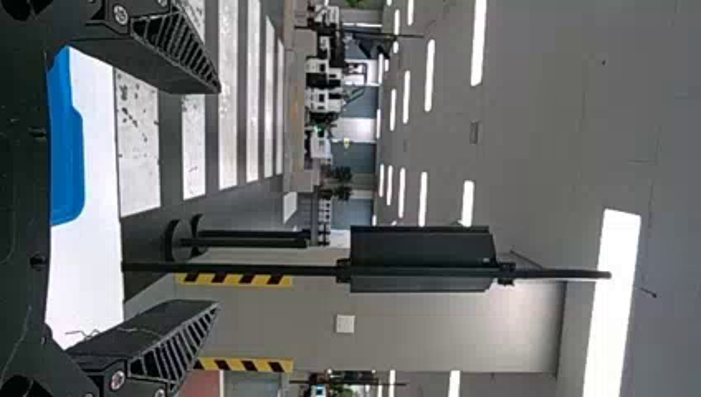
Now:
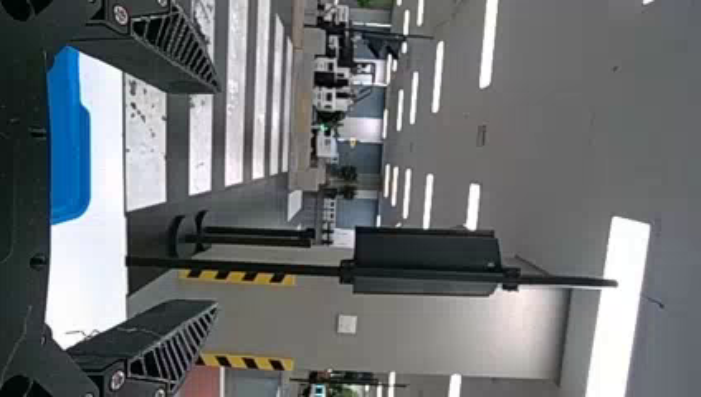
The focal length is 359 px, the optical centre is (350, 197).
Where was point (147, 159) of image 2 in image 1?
[141, 164]
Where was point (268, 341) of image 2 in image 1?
[267, 343]
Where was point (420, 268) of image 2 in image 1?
[416, 266]
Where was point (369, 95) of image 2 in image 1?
[362, 95]
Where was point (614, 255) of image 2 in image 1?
[607, 247]
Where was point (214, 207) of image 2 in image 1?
[208, 211]
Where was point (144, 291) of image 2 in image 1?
[141, 297]
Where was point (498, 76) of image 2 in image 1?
[489, 73]
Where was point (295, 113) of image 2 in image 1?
[288, 114]
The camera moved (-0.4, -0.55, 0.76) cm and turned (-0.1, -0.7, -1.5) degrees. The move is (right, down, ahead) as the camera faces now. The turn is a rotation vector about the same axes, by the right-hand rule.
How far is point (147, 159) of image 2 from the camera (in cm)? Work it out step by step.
Same point in image 1: (141, 164)
Lens distortion: small
Corrected for the turn = (141, 164) rotated by (0.1, 0.7, 1.5) degrees = (148, 158)
Shift in x = 148 - 147 = 1 px, too small to triangulate
Depth by eye ≈ 200.0 cm
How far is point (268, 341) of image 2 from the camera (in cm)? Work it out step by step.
Same point in image 1: (267, 343)
Lens distortion: small
Corrected for the turn = (267, 343) rotated by (0.1, 0.7, 1.5) degrees = (268, 340)
Shift in y = 340 - 341 = -1 px, too small to triangulate
Depth by eye ≈ 250.5 cm
